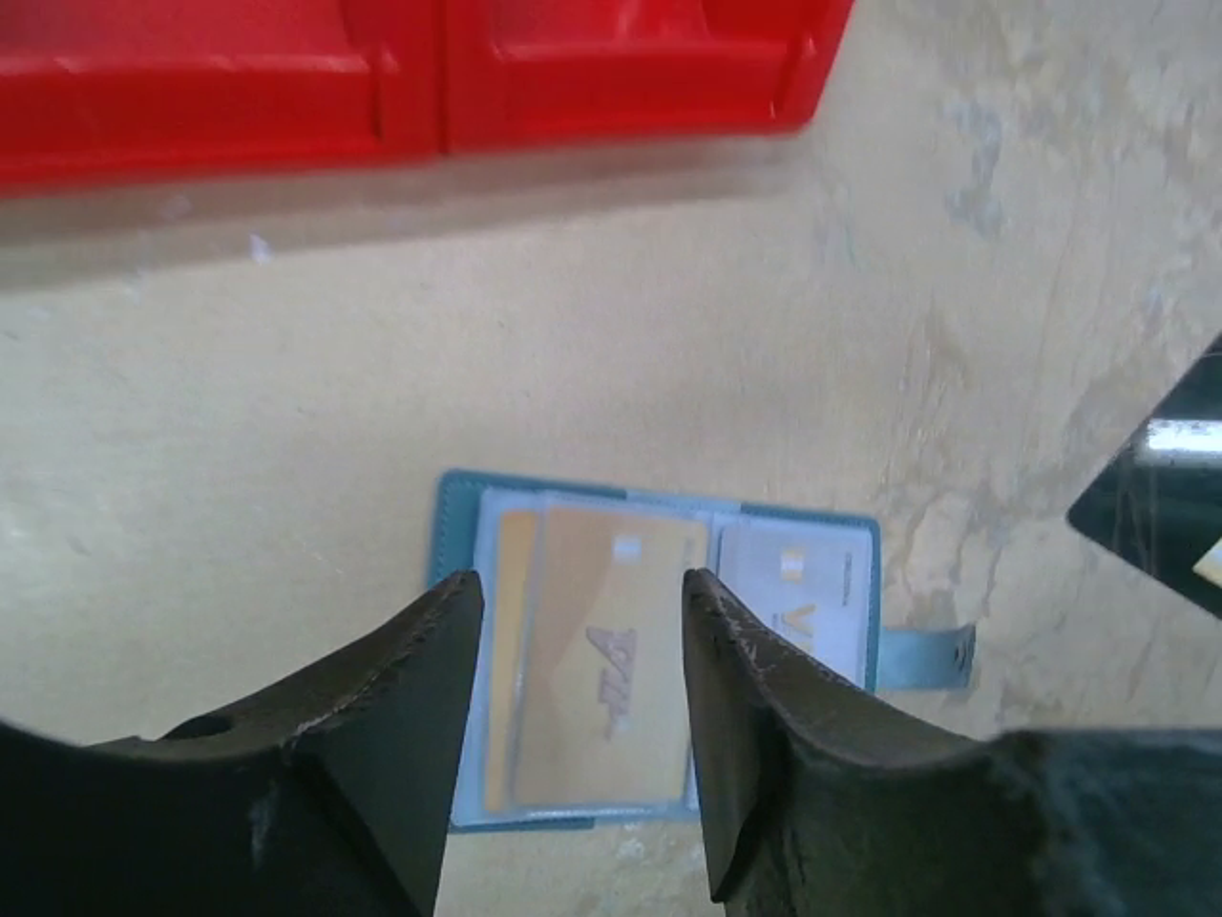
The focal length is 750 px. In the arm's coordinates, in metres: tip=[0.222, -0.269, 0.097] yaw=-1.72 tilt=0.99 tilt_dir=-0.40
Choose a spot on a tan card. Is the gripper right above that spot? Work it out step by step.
Tan card: at (600, 702)
Spot straight below the gripper: (498, 578)
Error right in the picture ≈ 0.031 m
Error up in the picture ≈ -0.038 m
Picture right, in the arm's axes = (cos(yaw), sin(yaw)) = (cos(-1.72), sin(-1.72)) = (-0.149, -0.989)
Picture up, in the arm's axes = (-sin(yaw), cos(yaw)) = (0.989, -0.149)
Move = error right · picture right + error up · picture up = 0.031 · (-0.149, -0.989) + (-0.038) · (0.989, -0.149) = (-0.042, -0.025) m
Goal = tip + move = (0.222, -0.269) + (-0.042, -0.025) = (0.180, -0.294) m
Distance to move = √((-0.042)² + (-0.025)²) = 0.049 m
Lined up (within 0.02 m)? 0.049 ≥ 0.02, so no
